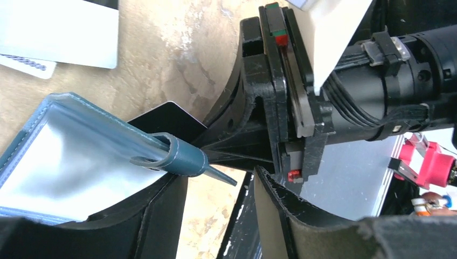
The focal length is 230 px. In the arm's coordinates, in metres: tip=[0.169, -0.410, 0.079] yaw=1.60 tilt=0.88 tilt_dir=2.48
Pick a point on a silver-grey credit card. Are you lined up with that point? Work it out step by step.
Silver-grey credit card: pixel (61, 31)
Going straight down, the gripper lands at: (173, 145)
Error right in the picture ≈ -0.072 m
Error up in the picture ≈ 0.080 m
Picture right, in the arm's axes = (cos(yaw), sin(yaw)) = (cos(1.60), sin(1.60)) = (-0.029, 1.000)
Picture up, in the arm's axes = (-sin(yaw), cos(yaw)) = (-1.000, -0.029)
Move = error right × picture right + error up × picture up = -0.072 × (-0.029, 1.000) + 0.080 × (-1.000, -0.029) = (-0.078, -0.074) m
Goal = tip + move = (0.169, -0.410) + (-0.078, -0.074) = (0.091, -0.484) m
Distance to move = √((-0.078)² + (-0.074)²) = 0.108 m
Lined up (within 0.02 m)? 0.108 ≥ 0.02, so no
